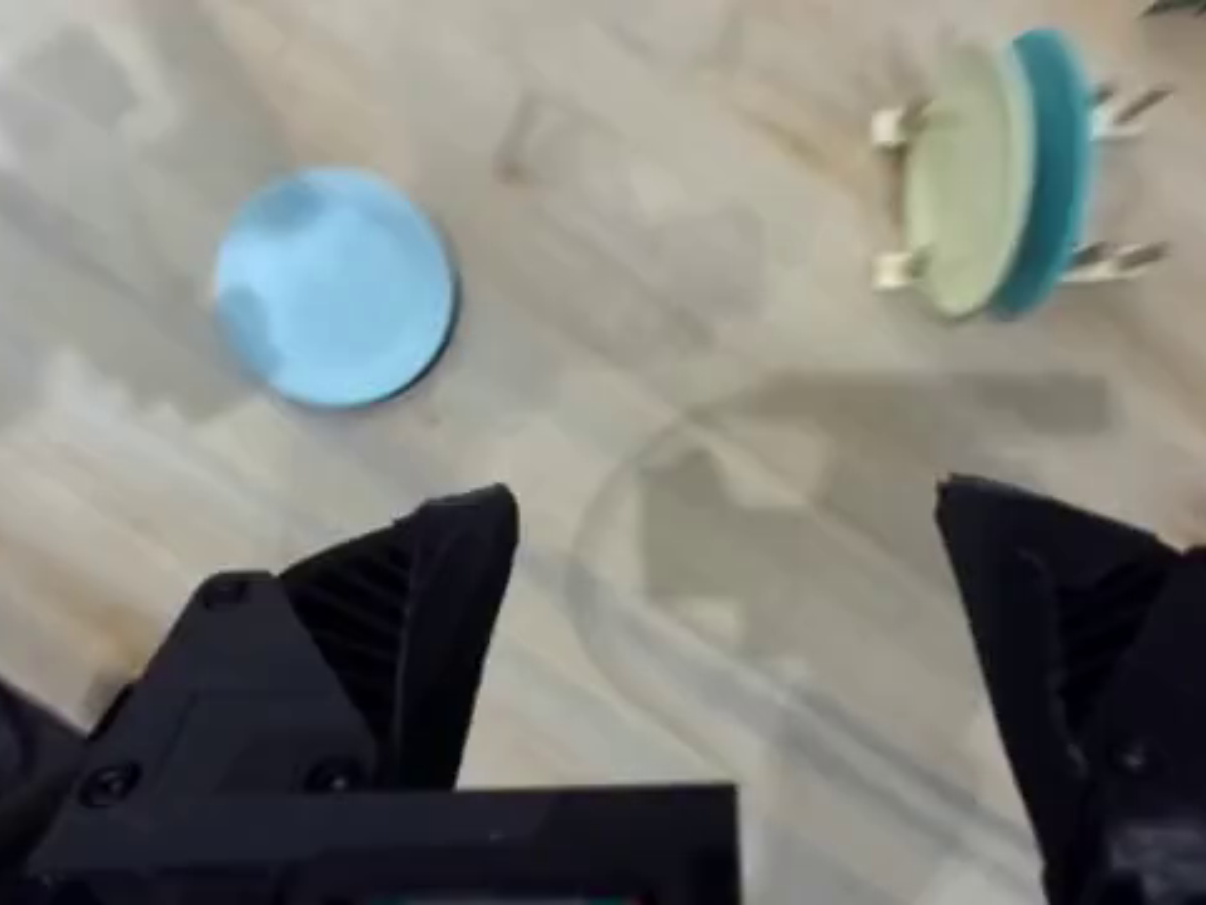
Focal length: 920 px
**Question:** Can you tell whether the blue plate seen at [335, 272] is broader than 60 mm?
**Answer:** Yes

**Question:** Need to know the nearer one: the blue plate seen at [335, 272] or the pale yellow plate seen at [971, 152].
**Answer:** pale yellow plate

